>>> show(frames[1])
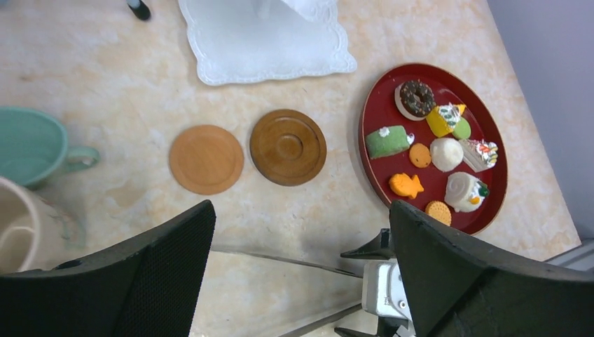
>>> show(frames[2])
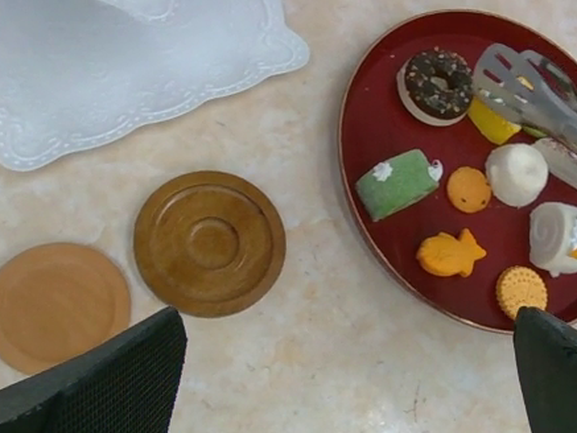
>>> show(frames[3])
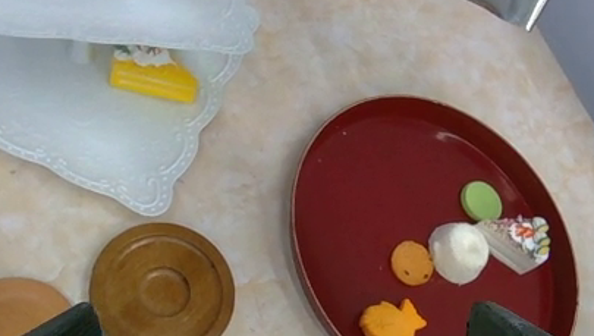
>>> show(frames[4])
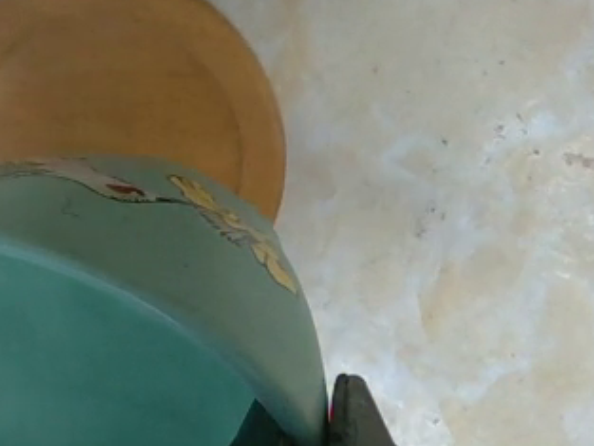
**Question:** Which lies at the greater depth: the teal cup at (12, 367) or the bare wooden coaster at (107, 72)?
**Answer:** bare wooden coaster

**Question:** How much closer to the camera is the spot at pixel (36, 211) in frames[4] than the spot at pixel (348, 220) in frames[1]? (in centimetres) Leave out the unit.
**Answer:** 32.2

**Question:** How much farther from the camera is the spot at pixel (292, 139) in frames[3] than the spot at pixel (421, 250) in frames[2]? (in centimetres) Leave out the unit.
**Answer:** 14.3

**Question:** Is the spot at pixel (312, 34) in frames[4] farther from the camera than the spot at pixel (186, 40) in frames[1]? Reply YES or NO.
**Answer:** NO

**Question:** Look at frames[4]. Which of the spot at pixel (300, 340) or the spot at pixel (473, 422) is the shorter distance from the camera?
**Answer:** spot at pixel (300, 340)

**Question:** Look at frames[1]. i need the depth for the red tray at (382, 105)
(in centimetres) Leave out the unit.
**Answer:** 50.3

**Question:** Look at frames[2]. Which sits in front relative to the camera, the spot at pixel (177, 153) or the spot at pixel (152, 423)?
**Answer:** spot at pixel (152, 423)

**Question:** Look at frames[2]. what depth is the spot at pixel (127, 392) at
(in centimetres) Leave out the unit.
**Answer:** 11.3

